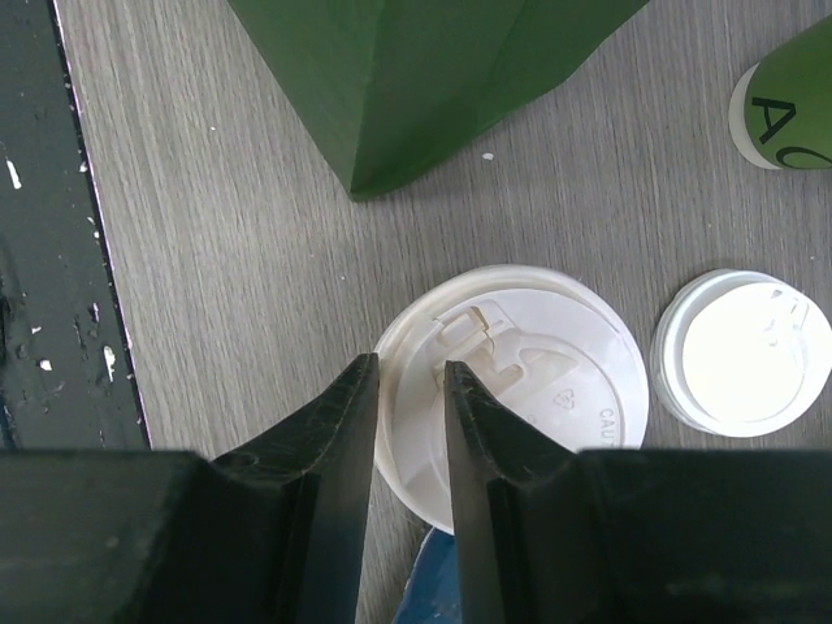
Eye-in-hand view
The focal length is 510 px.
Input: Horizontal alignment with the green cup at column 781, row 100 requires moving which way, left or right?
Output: Right, no doubt.
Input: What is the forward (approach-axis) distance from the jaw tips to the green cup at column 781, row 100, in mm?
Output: Around 148 millimetres forward.
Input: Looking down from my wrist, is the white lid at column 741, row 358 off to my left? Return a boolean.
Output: False
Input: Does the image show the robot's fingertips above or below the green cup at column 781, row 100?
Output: In the image, the robot's fingertips are below the green cup at column 781, row 100.
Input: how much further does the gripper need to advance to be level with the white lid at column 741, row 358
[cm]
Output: About 6.9 centimetres, forward only.
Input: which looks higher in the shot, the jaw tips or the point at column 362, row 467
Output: The jaw tips are higher in the shot.
